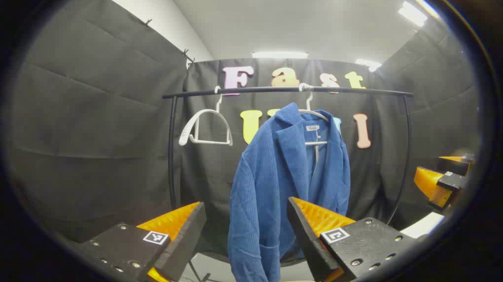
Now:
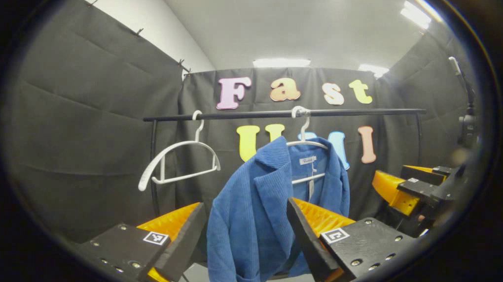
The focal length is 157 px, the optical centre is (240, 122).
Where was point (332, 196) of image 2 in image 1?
[335, 161]
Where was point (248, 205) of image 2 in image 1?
[272, 155]
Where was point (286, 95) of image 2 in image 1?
[286, 83]
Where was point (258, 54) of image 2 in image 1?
[257, 47]
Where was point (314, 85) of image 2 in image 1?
[313, 75]
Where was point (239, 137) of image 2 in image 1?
[243, 121]
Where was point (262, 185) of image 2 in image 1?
[283, 137]
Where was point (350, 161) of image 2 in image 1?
[347, 144]
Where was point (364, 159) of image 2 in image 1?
[359, 144]
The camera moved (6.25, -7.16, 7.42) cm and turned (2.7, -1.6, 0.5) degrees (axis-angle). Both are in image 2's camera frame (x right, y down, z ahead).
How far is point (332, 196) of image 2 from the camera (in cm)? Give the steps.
Same point in image 1: (335, 161)
Lens distortion: too large to triangulate
Depth ≈ 32.4 cm
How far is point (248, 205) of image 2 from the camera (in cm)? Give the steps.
Same point in image 1: (272, 155)
Lens distortion: too large to triangulate
Depth ≈ 24.0 cm
